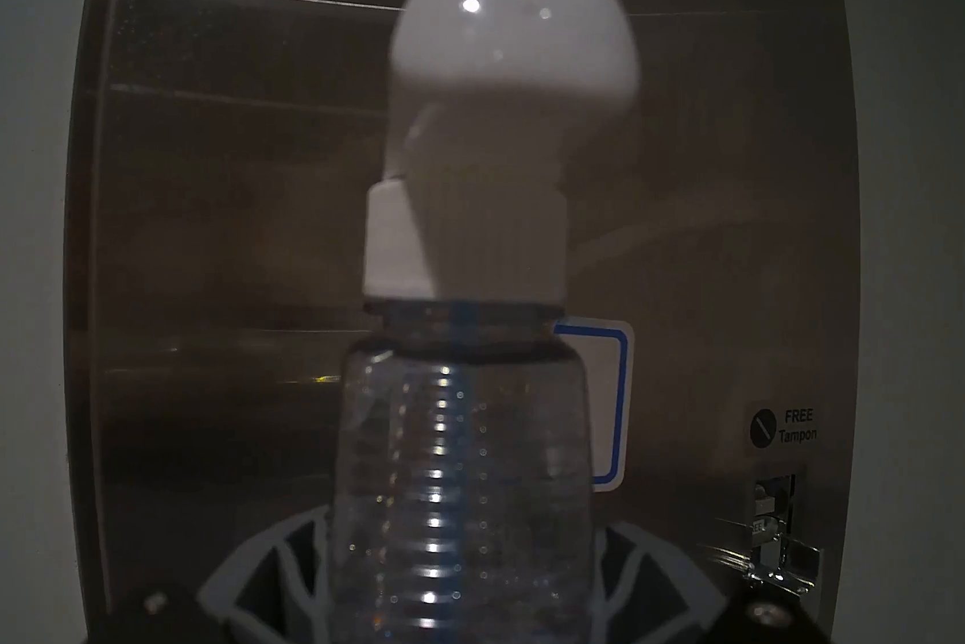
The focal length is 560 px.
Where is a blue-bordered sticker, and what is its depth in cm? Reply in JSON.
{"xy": [601, 341], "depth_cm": 18.8}
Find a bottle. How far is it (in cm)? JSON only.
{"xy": [479, 195], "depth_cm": 7.3}
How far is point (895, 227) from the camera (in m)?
0.35
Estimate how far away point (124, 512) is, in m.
0.13
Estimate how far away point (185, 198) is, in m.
0.14
